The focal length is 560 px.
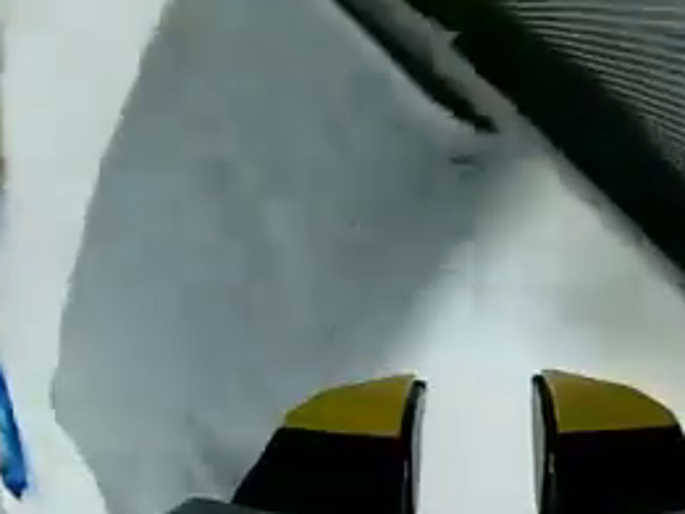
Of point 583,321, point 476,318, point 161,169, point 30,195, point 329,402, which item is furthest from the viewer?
point 30,195

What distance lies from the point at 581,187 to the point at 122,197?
0.805 ft

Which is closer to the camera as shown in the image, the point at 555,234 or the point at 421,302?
the point at 555,234

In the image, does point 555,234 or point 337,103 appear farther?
point 337,103

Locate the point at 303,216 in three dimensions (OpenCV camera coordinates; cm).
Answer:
(-1.4, -1.4, 19.5)

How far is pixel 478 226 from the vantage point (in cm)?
15.0

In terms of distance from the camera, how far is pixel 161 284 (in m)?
0.264

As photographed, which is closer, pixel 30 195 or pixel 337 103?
pixel 337 103

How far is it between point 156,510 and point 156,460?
0.167 feet

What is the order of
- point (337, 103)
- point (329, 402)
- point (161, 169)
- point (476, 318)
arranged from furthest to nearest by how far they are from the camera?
point (161, 169) → point (337, 103) → point (476, 318) → point (329, 402)

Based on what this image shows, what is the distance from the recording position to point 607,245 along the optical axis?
12.6 cm

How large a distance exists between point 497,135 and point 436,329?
5.9cm

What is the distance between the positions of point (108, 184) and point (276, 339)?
16.3 cm

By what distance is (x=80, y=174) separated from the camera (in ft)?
1.142

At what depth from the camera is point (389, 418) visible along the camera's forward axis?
9.7 centimetres

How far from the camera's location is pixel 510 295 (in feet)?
0.476

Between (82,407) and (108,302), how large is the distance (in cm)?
13.2

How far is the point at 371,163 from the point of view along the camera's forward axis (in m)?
0.174

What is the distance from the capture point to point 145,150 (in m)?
0.274

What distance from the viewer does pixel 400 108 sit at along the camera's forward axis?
16.5 cm

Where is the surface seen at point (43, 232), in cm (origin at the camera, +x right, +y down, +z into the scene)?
(-25.2, -0.5, 41.6)

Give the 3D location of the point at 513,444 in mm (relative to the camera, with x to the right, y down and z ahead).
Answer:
(45, 56, 149)

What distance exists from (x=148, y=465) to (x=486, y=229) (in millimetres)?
267
